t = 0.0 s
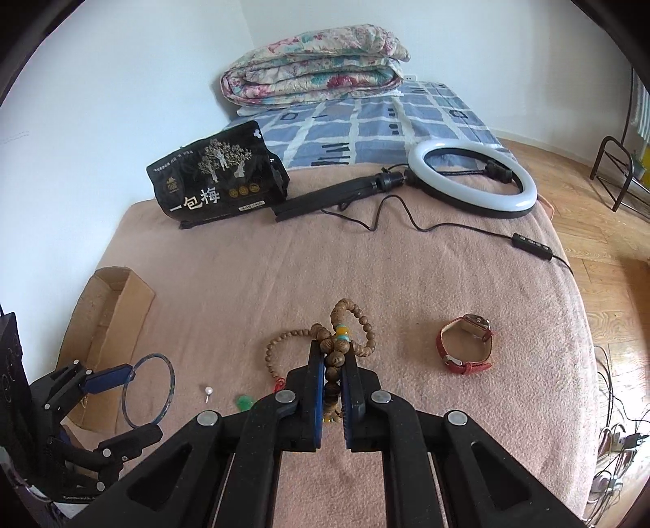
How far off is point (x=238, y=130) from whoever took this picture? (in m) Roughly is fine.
0.30 m
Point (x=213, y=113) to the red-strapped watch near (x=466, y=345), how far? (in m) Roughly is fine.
1.16 m
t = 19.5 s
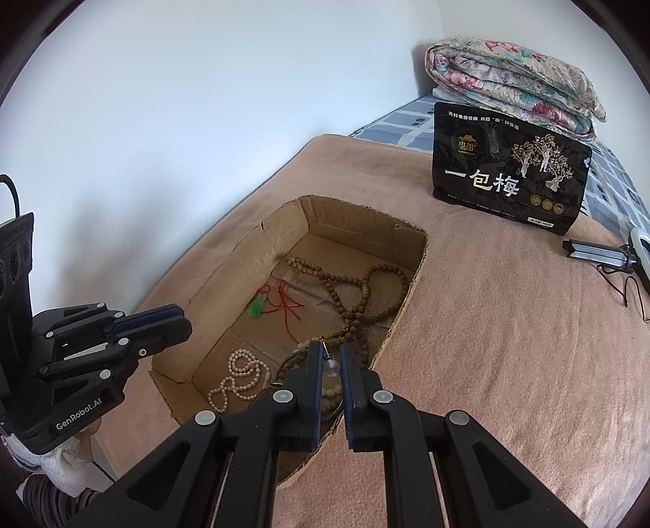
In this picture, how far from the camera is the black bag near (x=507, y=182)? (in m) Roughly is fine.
0.26 m
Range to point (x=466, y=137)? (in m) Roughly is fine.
0.25 m
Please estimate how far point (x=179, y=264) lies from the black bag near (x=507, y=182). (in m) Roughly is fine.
0.51 m
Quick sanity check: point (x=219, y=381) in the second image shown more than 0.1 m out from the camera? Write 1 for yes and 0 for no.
1
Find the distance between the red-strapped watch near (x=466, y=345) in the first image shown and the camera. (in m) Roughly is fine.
0.22 m
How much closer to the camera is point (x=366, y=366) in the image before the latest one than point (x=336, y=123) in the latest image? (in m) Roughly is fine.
0.30 m
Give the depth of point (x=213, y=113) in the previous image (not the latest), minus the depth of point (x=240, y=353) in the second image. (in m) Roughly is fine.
0.56 m
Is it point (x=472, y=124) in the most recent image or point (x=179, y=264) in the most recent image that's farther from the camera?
point (x=179, y=264) in the most recent image
